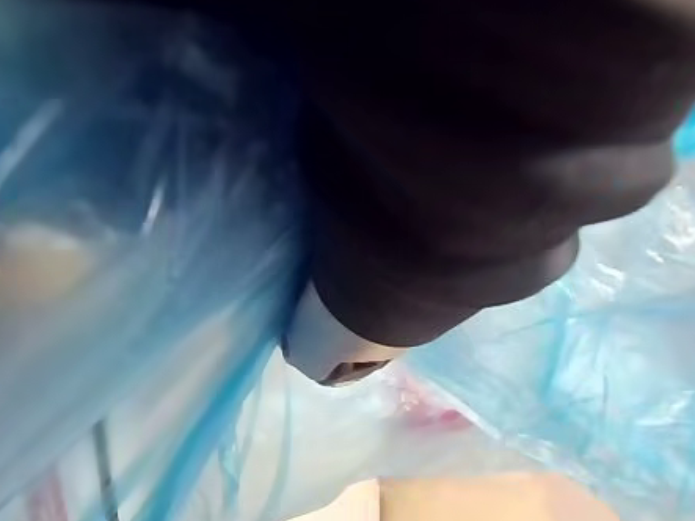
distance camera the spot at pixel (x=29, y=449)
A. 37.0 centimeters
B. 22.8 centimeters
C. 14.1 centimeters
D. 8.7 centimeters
D.
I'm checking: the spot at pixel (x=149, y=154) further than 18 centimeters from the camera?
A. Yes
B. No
B.
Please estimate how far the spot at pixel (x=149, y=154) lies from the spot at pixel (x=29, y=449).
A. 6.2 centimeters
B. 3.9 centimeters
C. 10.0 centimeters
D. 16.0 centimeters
A.
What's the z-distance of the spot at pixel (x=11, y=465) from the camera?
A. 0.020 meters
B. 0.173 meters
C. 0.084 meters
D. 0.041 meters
C.
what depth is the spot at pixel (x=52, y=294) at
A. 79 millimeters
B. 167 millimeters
A.
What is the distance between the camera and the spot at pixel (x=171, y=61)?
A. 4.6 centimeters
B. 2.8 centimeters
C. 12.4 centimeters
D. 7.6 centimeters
D.
